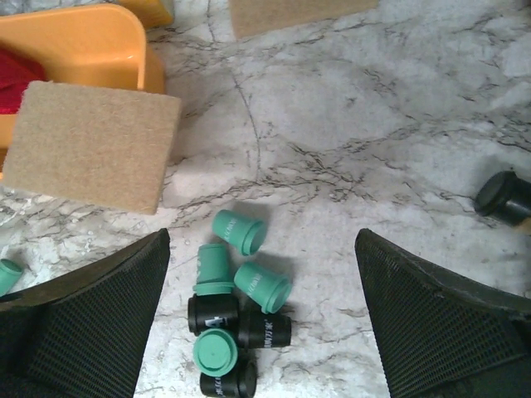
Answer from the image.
**Question:** If the robot turned its wrist camera as little as possible so that the red cloth at (19, 70) just slipped out of view, would it turn left or right?
**Answer:** right

**Question:** With the gripper at the image centre, which of its sides is more likely to bump the red cloth at (19, 70), left or right?
**Answer:** left

